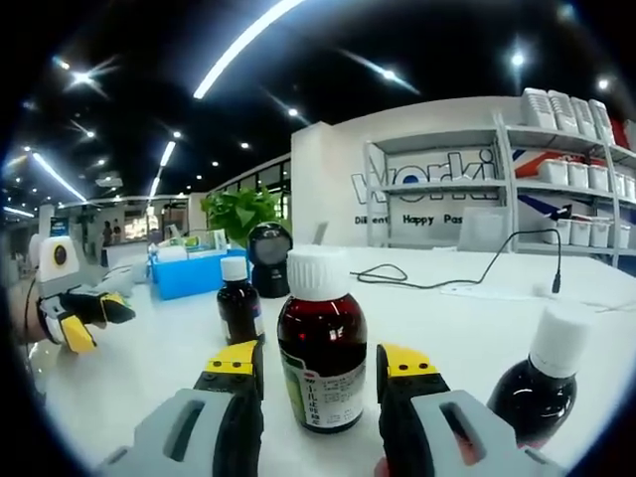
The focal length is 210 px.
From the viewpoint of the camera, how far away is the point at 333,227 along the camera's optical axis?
3.137 metres

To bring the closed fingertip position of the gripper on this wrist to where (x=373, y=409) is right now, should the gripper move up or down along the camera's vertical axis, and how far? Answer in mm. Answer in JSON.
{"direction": "down", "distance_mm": 63}

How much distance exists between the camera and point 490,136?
1468 millimetres

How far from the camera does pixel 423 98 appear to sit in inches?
84.86

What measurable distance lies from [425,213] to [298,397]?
259.5 cm

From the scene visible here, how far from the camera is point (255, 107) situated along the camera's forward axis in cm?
260.2

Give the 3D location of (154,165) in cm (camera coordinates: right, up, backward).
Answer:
(-426.2, 196.8, -363.4)

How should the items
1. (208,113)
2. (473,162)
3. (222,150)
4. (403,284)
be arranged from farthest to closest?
1. (222,150)
2. (208,113)
3. (473,162)
4. (403,284)

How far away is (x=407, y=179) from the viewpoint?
7.945 feet

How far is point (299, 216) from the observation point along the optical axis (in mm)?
3411

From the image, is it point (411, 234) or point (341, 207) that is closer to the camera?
point (411, 234)

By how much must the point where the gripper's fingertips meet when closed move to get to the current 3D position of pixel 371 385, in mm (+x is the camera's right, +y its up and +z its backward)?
(25, -60, -15)

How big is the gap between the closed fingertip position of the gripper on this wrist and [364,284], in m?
0.311

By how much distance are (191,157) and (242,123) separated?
6.349ft

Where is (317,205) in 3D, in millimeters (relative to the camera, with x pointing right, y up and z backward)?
(-136, 599, -3152)

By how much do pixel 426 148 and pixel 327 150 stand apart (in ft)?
5.025

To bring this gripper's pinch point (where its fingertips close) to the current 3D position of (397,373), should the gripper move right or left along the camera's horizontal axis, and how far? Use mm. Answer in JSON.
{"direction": "right", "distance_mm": 18}

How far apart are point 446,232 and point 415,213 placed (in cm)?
45.2

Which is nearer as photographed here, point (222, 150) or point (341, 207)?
point (341, 207)

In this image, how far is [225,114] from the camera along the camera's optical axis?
2617 mm

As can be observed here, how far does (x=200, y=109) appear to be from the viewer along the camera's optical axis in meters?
2.306

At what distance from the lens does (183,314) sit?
0.891 ft

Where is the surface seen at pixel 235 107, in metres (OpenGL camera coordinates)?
(-1.394, 2.089, -2.490)

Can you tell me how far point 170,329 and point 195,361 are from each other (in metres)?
0.099

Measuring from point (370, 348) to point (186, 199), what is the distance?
666.4 cm

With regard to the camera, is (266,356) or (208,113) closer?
(266,356)

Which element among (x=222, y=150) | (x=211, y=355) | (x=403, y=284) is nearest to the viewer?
(x=211, y=355)
